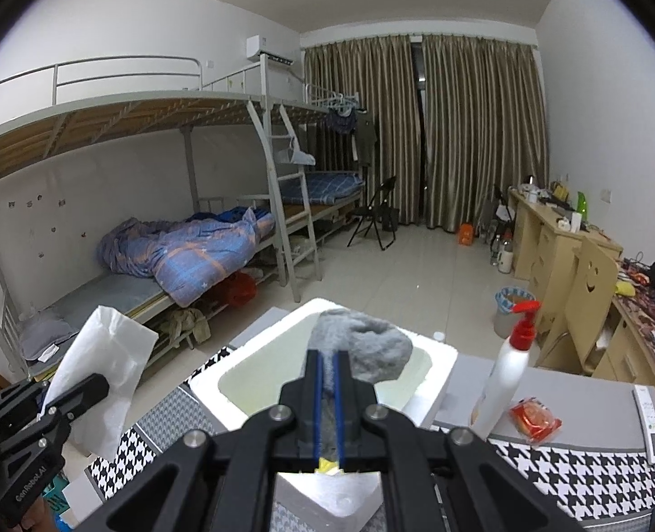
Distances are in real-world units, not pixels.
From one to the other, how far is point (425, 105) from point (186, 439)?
397.1 cm

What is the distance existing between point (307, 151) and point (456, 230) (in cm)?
236.2

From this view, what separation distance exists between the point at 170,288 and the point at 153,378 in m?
0.599

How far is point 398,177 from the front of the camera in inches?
140.07

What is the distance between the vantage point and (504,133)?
2.652m

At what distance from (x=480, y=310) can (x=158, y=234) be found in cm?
233.8

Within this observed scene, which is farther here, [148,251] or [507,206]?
[507,206]

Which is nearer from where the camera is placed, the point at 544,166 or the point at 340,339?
the point at 340,339

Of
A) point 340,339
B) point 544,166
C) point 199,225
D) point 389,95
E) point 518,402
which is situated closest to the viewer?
point 340,339

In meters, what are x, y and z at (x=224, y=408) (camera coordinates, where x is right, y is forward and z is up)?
(-0.079, 0.181, -0.107)

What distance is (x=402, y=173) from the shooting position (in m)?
3.504

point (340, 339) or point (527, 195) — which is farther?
point (527, 195)

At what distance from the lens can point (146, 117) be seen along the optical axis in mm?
1346

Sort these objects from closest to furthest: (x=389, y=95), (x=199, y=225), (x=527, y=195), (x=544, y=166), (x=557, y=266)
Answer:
1. (x=557, y=266)
2. (x=199, y=225)
3. (x=527, y=195)
4. (x=544, y=166)
5. (x=389, y=95)

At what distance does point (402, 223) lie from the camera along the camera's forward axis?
3.795m

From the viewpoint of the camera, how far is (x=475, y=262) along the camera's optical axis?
2569 millimetres

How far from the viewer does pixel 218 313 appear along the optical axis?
1938mm

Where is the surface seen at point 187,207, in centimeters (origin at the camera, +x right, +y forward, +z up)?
(-131.8, 234.7, 57.5)

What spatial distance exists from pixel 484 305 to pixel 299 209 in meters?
1.803

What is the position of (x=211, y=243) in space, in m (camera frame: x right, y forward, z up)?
(-0.635, 1.426, 0.129)

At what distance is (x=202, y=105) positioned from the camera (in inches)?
57.89

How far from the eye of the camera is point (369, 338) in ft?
0.427

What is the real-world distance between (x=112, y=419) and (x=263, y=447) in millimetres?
158
